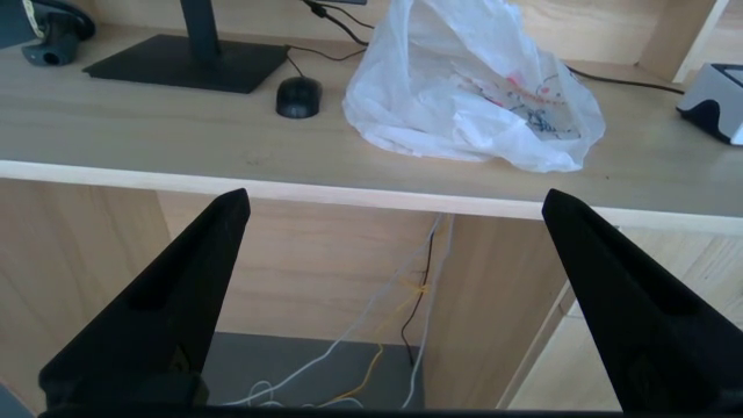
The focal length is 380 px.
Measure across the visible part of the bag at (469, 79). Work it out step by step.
Real span ≈ 29.1 cm
Opposite edges: (360, 65), (592, 95)
Span in pixels = sqrt((592 - 360)^2 + (95 - 65)^2) = 234 px
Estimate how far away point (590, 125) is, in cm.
44.1
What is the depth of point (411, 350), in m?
1.25
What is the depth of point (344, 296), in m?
1.15
